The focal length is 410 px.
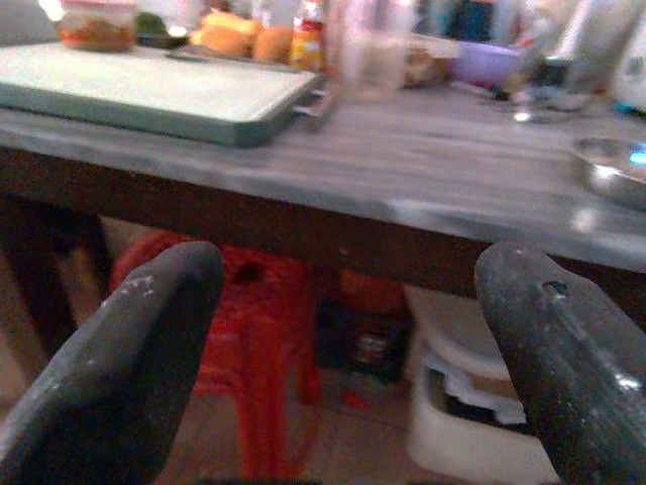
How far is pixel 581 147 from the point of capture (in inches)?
14.58

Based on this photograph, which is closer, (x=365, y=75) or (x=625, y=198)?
(x=625, y=198)

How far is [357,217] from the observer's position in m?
0.275

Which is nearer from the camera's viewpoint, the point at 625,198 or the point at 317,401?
the point at 625,198

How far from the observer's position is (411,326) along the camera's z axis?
89.7 cm

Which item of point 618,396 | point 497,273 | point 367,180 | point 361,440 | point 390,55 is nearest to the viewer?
point 618,396

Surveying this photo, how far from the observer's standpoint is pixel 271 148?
0.326 m

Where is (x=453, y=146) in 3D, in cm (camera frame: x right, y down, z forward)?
(11.4, -8.5, 37.1)

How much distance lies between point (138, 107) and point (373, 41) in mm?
299

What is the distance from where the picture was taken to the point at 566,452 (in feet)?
0.212

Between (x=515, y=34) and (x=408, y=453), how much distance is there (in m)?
0.844

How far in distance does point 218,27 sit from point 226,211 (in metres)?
0.410

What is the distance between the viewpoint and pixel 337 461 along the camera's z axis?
0.825 metres

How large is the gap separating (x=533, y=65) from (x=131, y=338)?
28.05 inches

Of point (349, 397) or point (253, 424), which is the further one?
point (349, 397)

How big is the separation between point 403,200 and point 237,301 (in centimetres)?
32.7

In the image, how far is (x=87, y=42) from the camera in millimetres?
495

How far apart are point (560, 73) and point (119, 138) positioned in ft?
2.180

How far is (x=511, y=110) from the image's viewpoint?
0.506 m

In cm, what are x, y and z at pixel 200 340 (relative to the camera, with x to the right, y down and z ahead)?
(-2.6, 2.1, 8.4)

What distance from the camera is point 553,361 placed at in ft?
0.221

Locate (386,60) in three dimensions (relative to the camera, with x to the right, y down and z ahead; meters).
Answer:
(0.072, -0.223, 0.509)

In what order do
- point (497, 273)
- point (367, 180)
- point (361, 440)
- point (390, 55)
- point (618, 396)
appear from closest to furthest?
1. point (618, 396)
2. point (497, 273)
3. point (367, 180)
4. point (390, 55)
5. point (361, 440)
